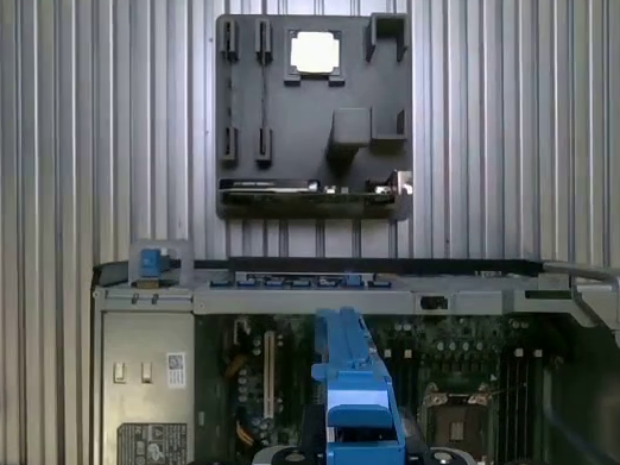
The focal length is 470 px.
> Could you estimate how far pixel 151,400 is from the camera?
Around 33.6 centimeters.
